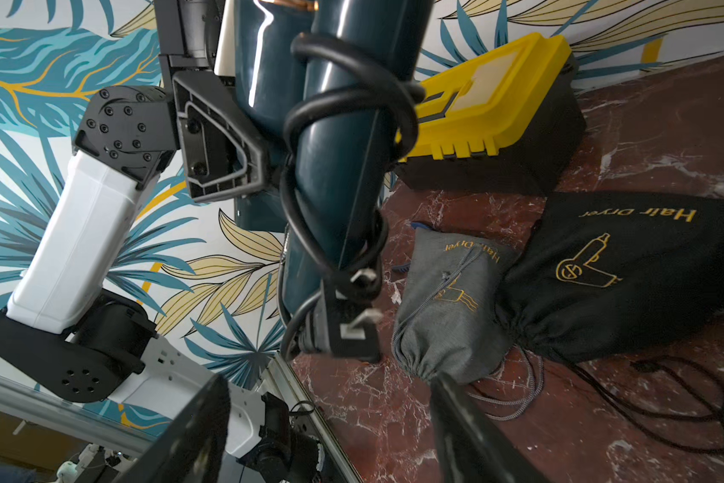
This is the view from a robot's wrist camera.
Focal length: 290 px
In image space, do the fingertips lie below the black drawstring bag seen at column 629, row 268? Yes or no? Yes
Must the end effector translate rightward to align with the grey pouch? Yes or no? Yes
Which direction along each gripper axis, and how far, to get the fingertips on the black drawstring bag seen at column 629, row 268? 29.2 centimetres to the right, then 7.4 centimetres down, then 17.2 centimetres forward
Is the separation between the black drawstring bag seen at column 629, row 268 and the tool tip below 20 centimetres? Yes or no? No
